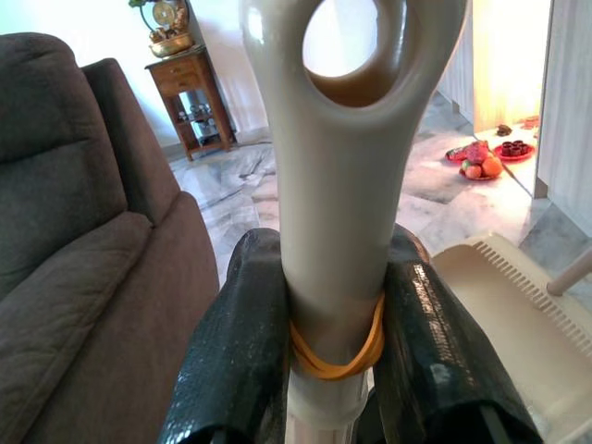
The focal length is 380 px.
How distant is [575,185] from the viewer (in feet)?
3.606

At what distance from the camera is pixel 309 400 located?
8.9 centimetres

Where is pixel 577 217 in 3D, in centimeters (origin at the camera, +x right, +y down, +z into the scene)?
(84.0, -0.7, 113.9)

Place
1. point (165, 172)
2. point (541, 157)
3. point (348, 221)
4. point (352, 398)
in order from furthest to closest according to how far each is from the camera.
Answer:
point (541, 157) → point (165, 172) → point (352, 398) → point (348, 221)

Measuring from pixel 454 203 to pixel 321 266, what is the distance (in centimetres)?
152.7

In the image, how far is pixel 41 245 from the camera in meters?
0.814

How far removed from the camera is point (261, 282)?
0.222 feet

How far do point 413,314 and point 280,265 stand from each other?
2.6cm

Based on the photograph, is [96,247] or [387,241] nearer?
[387,241]

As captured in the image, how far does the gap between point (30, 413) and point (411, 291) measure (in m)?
0.598

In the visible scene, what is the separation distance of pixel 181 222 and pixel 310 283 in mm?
960

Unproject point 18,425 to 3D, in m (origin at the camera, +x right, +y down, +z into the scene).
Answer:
(-0.344, 0.251, 0.462)

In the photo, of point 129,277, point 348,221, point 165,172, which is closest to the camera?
point 348,221

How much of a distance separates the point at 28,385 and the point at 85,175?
45.6 centimetres

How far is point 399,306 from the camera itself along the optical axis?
64 mm

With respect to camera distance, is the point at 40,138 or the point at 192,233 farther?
the point at 192,233

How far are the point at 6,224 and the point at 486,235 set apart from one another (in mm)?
934

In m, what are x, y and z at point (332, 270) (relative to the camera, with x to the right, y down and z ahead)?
(0.006, 0.009, 0.066)

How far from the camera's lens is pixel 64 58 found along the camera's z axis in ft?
2.646

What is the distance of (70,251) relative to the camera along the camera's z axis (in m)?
0.782

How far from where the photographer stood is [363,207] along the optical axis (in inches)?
2.38

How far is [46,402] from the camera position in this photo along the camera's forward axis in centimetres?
50.6
